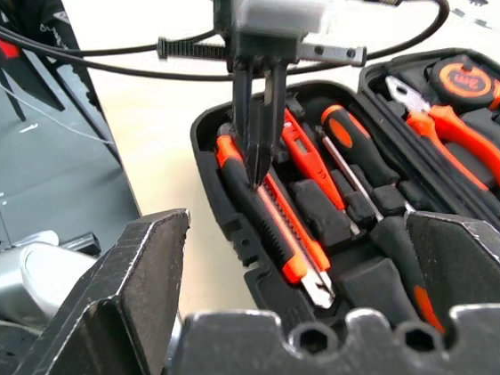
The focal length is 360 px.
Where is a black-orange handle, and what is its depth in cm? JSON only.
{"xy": [350, 150], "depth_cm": 26.1}
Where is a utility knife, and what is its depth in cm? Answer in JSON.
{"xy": [273, 221], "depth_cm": 21.9}
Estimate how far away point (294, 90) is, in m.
0.292
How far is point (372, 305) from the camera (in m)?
0.194
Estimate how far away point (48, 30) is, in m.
0.931
